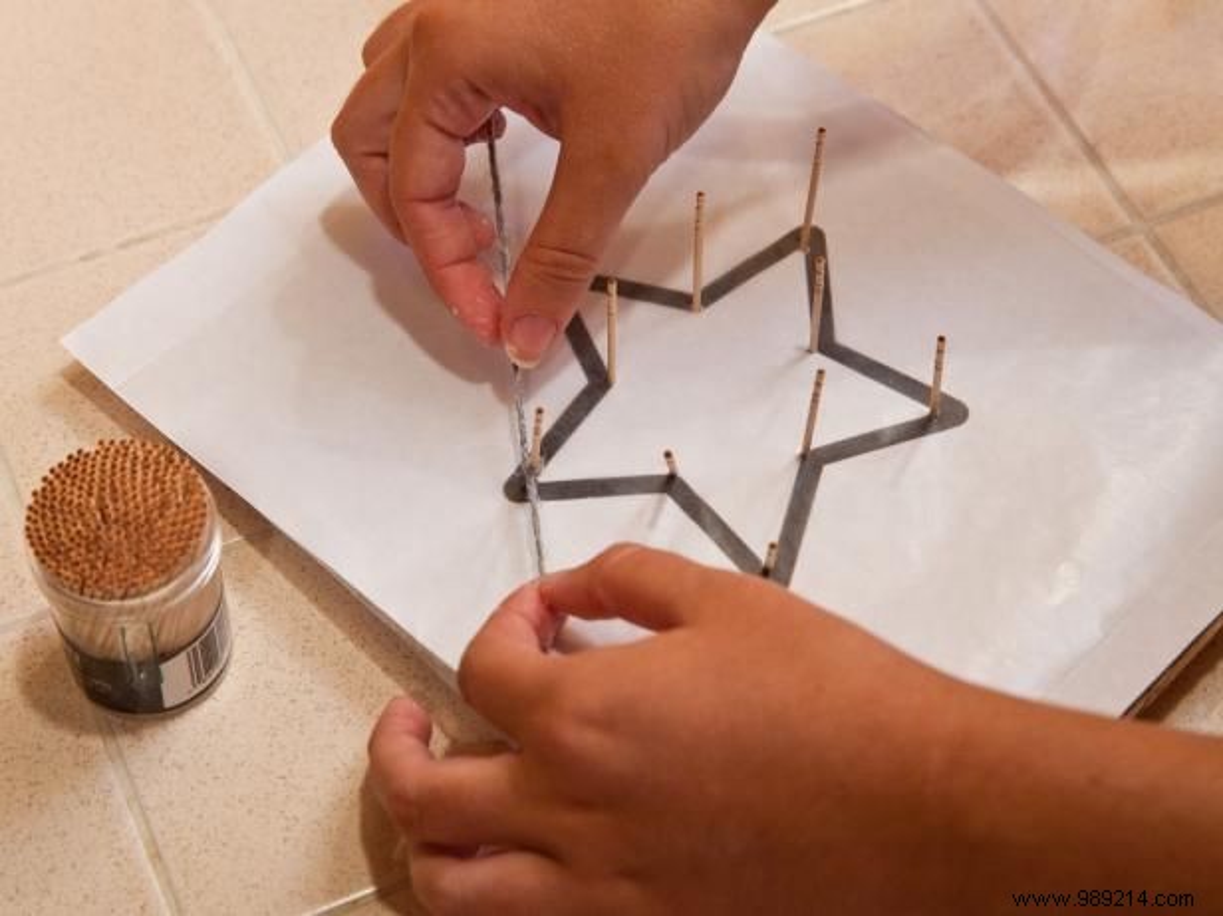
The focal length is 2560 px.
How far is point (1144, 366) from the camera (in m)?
0.777
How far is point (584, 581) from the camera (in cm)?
68.9
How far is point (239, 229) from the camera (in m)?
0.809
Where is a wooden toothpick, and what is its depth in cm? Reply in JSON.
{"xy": [813, 193], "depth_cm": 80.0}
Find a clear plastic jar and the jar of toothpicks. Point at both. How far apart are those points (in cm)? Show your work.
Clear plastic jar: pixel (147, 634), depth ≈ 68.7 cm
Jar of toothpicks: pixel (132, 575), depth ≈ 66.6 cm
Gap in the image plane ≈ 1.7 cm
Depth gap = 68.7 − 66.6 = 2.1 cm
Total distance = √(gap in the image plane² + depth gap²) = √(1.7² + 2.1²) = 2.7 cm
